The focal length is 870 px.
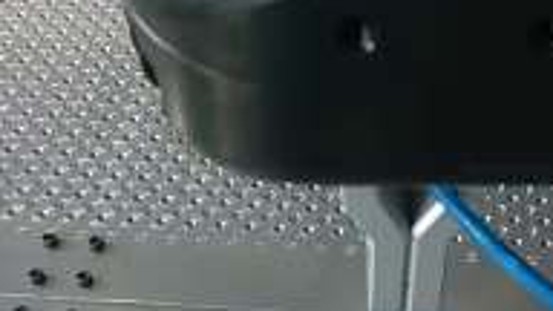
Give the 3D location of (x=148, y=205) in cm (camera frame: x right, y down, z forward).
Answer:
(-8.8, 3.5, 60.7)

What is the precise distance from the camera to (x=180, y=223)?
594 mm

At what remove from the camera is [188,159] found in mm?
640

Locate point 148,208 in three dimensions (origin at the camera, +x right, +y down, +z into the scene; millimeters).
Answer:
(-87, 37, 606)

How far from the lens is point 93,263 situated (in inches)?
22.48

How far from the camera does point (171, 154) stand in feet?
2.116

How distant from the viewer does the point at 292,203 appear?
604 millimetres

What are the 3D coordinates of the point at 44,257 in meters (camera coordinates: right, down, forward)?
(-0.150, 0.067, 0.577)

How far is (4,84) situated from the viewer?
0.707 m

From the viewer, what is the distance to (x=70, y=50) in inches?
28.95

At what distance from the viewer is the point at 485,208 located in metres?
0.596

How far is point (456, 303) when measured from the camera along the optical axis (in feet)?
1.762

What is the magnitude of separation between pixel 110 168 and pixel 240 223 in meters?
0.108

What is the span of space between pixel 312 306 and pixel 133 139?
7.94 inches

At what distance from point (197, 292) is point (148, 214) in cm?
7.7

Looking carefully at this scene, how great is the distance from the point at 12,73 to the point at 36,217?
16.1 centimetres
